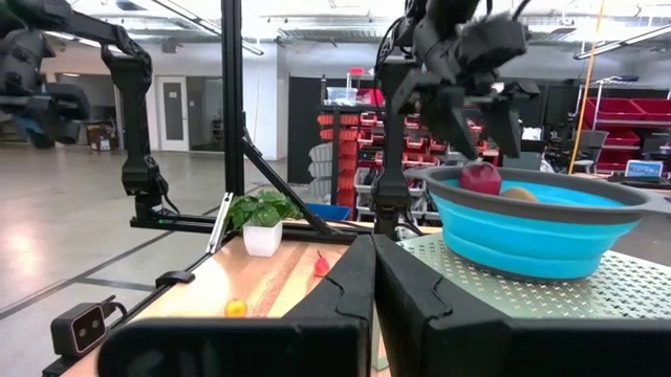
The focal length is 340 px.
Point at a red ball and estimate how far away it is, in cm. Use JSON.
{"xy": [480, 178], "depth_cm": 38.9}
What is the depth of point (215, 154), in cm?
571.8
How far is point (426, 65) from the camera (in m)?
0.424
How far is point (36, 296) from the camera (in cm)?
201.9
